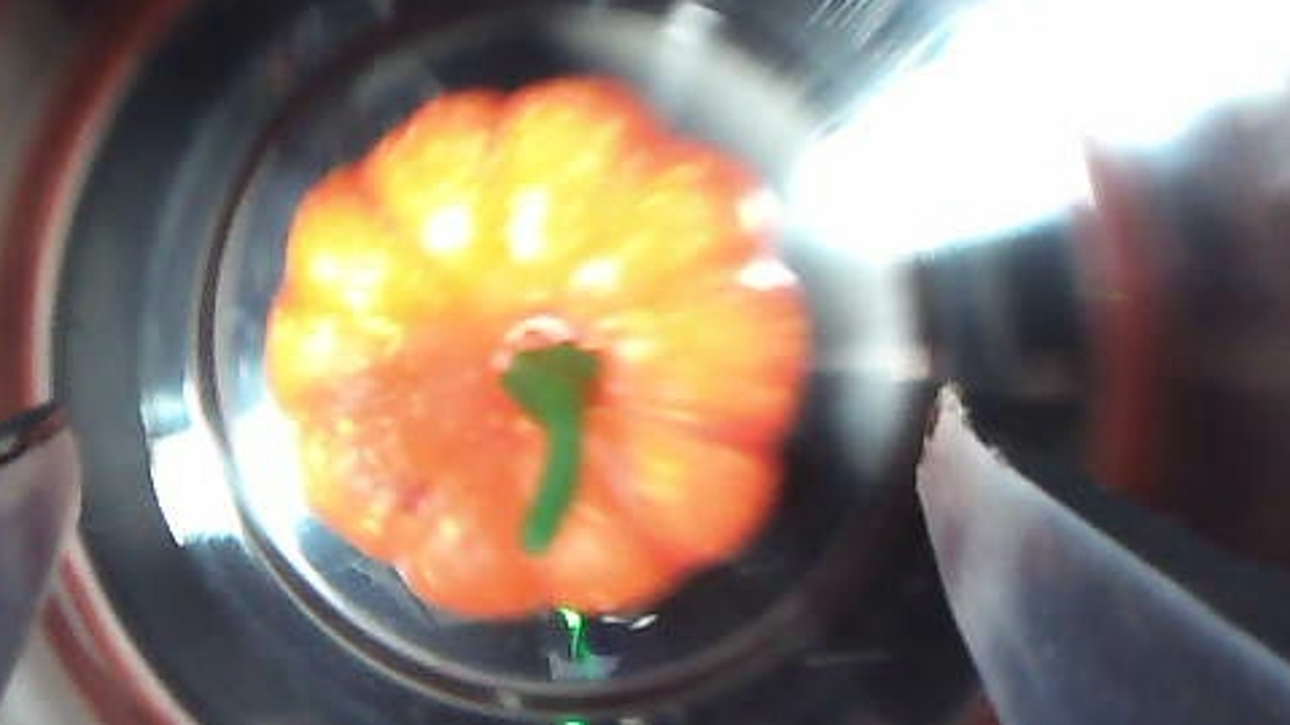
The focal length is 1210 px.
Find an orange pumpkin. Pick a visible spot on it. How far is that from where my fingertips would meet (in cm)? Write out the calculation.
Where the fingertips would meet: pixel (502, 436), depth ≈ 13.4 cm
Orange pumpkin: pixel (539, 340), depth ≈ 16.3 cm
Forward = object depth - fingertip depth = 16.3 - 13.4 = 2.9 cm
Right of the fingertips ≈ 0.5 cm
Down from the fingertips ≈ -0.7 cm
Straight-line distance = √(forward² + right² + down²) = √(2.9² + 0.5² + (-0.7)²) = 3.0 cm
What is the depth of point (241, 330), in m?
0.23
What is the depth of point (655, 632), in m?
0.21
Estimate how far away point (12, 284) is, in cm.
21.0
